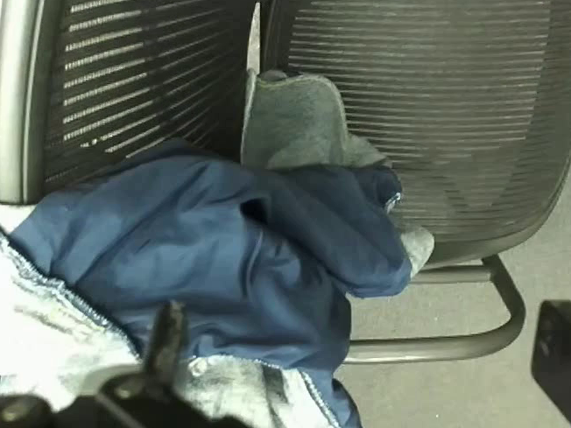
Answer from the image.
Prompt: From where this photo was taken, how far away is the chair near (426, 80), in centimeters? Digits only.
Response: 89.2

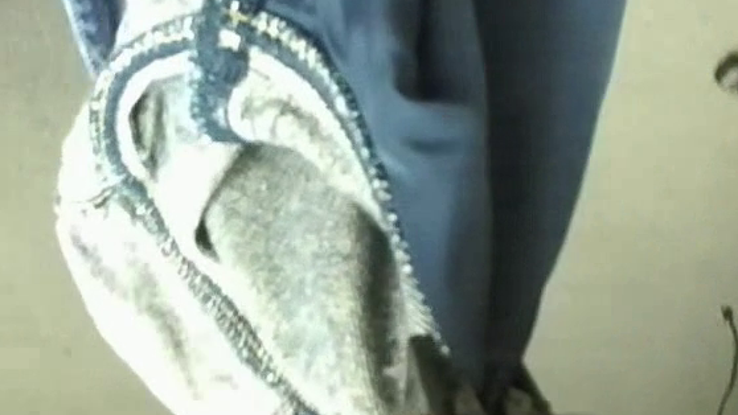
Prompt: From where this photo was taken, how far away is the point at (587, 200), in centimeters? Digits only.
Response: 203.1

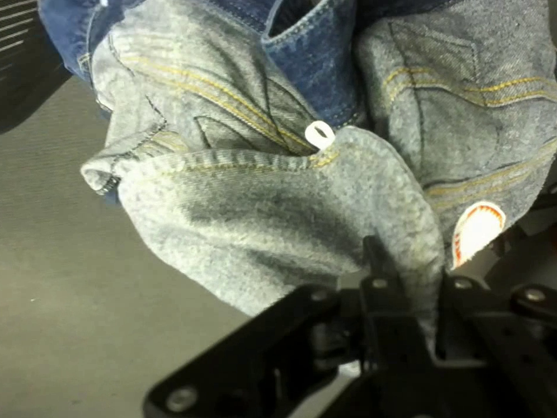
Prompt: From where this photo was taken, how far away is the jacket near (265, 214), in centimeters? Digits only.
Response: 16.7

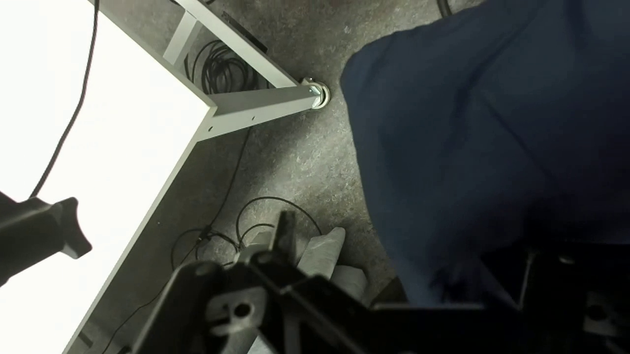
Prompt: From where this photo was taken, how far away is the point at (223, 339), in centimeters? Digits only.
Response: 11.0

